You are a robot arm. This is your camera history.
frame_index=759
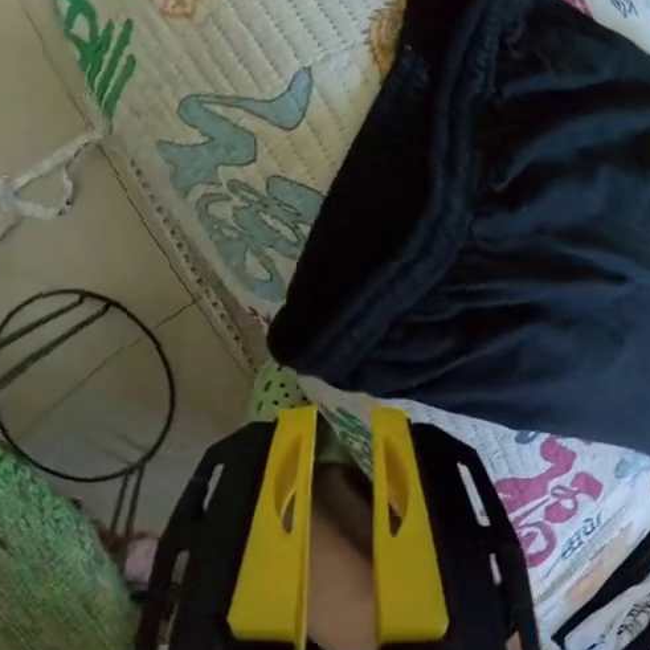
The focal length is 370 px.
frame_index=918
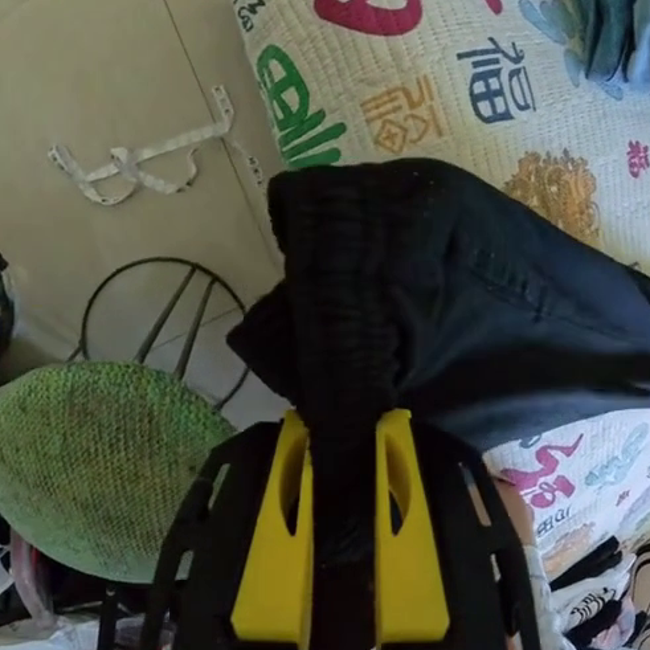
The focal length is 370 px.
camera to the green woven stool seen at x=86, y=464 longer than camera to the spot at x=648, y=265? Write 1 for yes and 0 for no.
0
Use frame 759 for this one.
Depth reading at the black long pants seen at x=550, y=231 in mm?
211
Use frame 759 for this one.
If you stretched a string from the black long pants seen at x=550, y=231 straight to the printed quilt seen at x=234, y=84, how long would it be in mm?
200
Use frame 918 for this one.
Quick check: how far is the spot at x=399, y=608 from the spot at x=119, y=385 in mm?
273
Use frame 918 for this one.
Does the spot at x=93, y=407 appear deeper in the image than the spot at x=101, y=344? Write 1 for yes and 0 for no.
0
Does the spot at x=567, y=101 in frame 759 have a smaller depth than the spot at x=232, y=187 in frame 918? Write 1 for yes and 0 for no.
1
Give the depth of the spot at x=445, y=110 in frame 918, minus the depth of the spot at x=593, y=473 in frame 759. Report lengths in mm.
-45
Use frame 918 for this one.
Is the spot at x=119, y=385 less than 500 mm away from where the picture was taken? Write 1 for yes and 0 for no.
1
